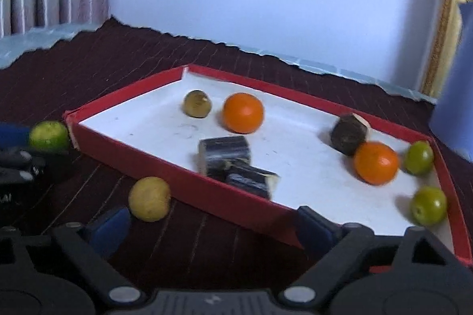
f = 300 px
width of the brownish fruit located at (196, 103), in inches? 1.2
